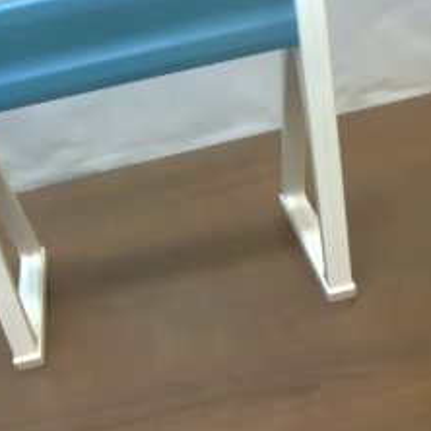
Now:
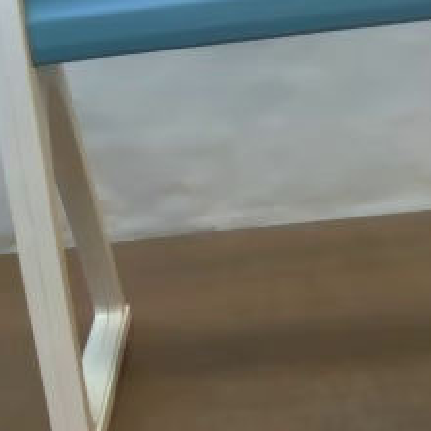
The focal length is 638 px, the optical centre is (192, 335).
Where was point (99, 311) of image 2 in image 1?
[23, 256]
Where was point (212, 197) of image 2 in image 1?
[93, 145]
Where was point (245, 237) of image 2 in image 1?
[123, 175]
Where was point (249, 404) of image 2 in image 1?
[135, 307]
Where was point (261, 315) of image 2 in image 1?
[139, 240]
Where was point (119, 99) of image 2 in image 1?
hidden
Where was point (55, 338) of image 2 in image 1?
out of view
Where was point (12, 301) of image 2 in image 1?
out of view
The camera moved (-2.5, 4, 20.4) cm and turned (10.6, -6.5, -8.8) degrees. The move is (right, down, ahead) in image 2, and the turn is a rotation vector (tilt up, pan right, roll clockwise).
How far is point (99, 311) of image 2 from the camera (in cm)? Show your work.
Match in image 1: (23, 256)
Lens distortion: small
Corrected for the turn = (23, 256) rotated by (-10.6, 6.5, 8.8) degrees = (104, 356)
Shift in y = 356 - 311 = 45 px
Pixels from centre = 356 - 335 = 21 px
Depth = (focal length * move down - pixels from centre * move ahead) / shift = (638 * 4 - 21 * 20.4) / 45 = (2552 - 428.4) / 45 = 2123.6 / 45 = 47.2 cm
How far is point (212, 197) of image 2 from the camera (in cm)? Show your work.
Match in image 1: (93, 145)
Lens distortion: small
Corrected for the turn = (93, 145) rotated by (-10.6, 6.5, 8.8) degrees = (188, 262)
Shift in y = 262 - 197 = 65 px
Pixels from centre = 262 - 335 = -73 px
Depth = (focal length * move down - pixels from centre * move ahead) / shift = (638 * 4 - (-73) * 20.4) / 65 = (2552 - (-1489.2)) / 65 = 4041.2 / 65 = 62.2 cm
